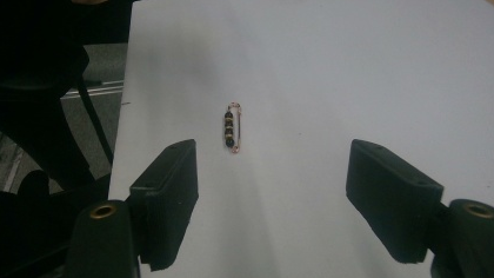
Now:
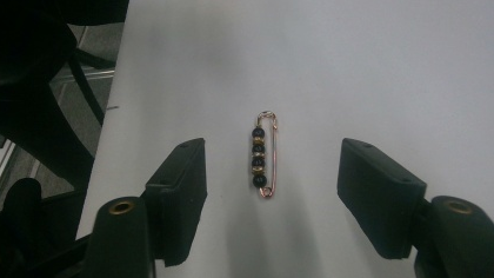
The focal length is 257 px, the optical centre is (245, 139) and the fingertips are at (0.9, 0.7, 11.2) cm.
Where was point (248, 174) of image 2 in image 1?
[222, 139]
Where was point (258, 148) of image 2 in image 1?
[228, 124]
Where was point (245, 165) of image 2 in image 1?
[220, 135]
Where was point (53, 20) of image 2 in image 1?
[73, 44]
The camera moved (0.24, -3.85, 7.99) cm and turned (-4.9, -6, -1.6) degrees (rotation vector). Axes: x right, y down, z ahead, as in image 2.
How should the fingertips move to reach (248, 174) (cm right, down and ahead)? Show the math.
Match in image 1: (222, 139)
Lens distortion: small
Without the rotation = (222, 139) rotated by (4.9, 6, 1.6) degrees = (249, 117)
Parallax in y = 117 − 174 = -57 px
Pixels from centre = 117 − 139 = -22 px
Depth = (focal length × move down − pixels from centre × move ahead) ÷ parallax = (257 × (-3.85) − (-22) × 7.99) ÷ (-57) = (-989.45 − (-175.78)) ÷ (-57) = -813.67 ÷ (-57) = 14.3 cm
Right of the camera = (x − centre x) × depth ÷ focal length = (248 − 245) × 14.3 ÷ 257 = 0.2 cm
Down from the camera = (y − centre y) × depth ÷ focal length = (174 − 139) × 14.3 ÷ 257 = 1.9 cm
Offset = (right, down, depth) − fingertips = (0.2, 1.9, 14.3) − (0.9, 0.7, 11.2) = (-0.7, 1.2, 3.1) cm
If I closed now, would that point be between the fingertips? no
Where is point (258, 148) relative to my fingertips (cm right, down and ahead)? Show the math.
Match in image 1: (228, 124)
Lens distortion: small
Without the rotation = (228, 124) rotated by (4.9, 6, 1.6) degrees = (256, 102)
Parallax in y = 102 − 148 = -46 px
Pixels from centre = 102 − 139 = -37 px
Depth = (focal length × move down − pixels from centre × move ahead) ÷ parallax = (257 × (-3.85) − (-37) × 7.99) ÷ (-46) = (-989.45 − (-295.63)) ÷ (-46) = -693.82 ÷ (-46) = 15.1 cm
Right of the camera = (x − centre x) × depth ÷ focal length = (258 − 245) × 15.1 ÷ 257 = 0.8 cm
Down from the camera = (y − centre y) × depth ÷ focal length = (148 − 139) × 15.1 ÷ 257 = 0.5 cm
Offset = (right, down, depth) − fingertips = (0.8, 0.5, 15.1) − (0.9, 0.7, 11.2) = (-0.1, -0.2, 3.9) cm
If I closed now, would that point be between the fingertips? no
